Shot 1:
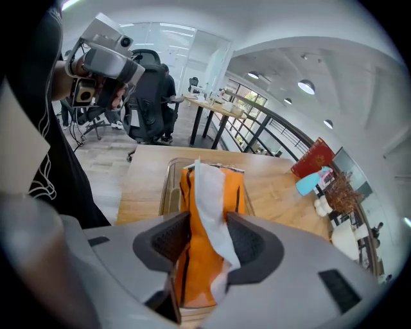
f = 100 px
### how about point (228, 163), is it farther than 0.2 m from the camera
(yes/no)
Yes.

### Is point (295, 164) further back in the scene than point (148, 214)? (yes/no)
Yes.

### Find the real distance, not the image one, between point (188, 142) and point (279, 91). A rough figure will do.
Around 5.81 m.

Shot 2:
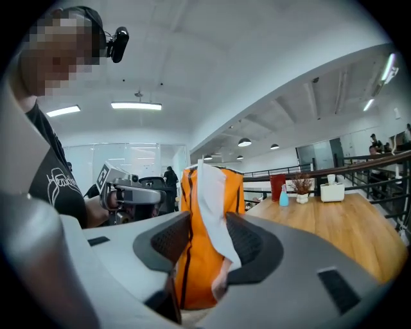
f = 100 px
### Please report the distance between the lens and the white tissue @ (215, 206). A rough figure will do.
Around 0.10 m.

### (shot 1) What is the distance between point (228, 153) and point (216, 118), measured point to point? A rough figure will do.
Around 2.71 m.

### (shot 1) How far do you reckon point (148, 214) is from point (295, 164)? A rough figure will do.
Around 0.77 m.

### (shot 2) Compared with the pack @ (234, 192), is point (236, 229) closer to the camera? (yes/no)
Yes.

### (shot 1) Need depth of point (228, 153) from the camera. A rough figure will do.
Around 0.41 m.

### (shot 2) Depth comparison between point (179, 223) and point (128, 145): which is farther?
Point (128, 145).

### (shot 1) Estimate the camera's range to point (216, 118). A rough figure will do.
Around 2.75 m.

